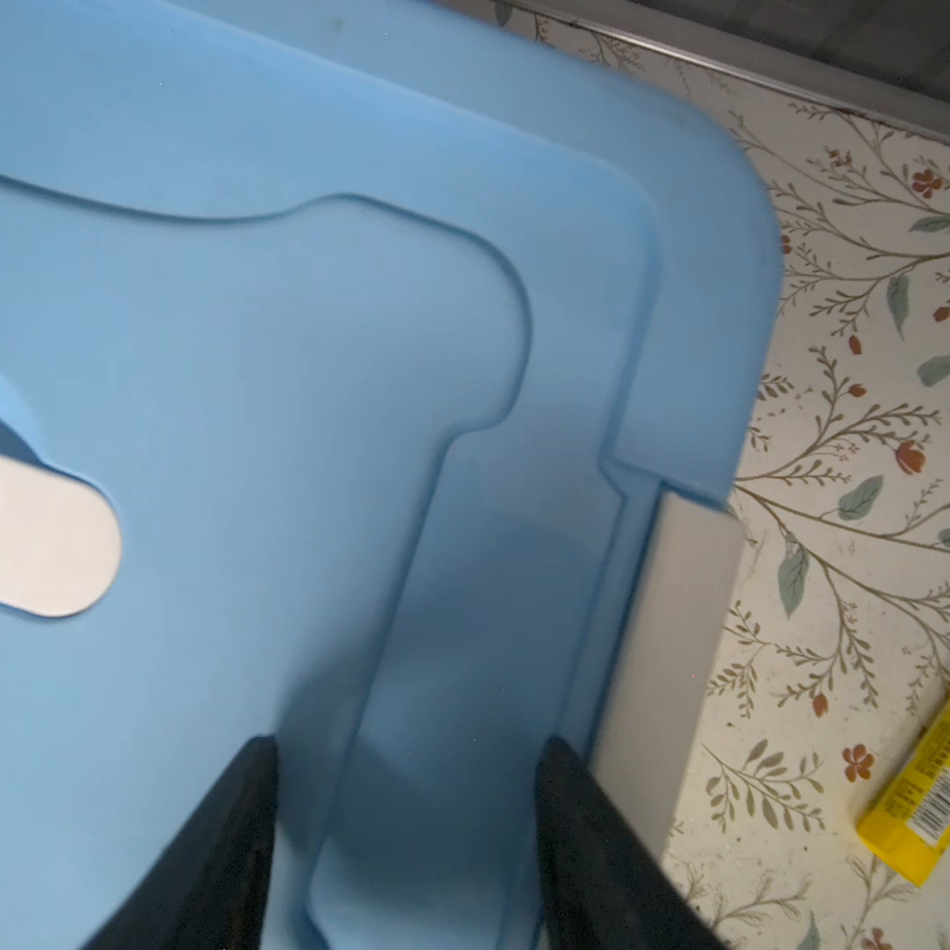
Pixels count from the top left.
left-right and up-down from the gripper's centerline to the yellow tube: right 252 mm; down 144 mm
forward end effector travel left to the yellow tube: 94 mm
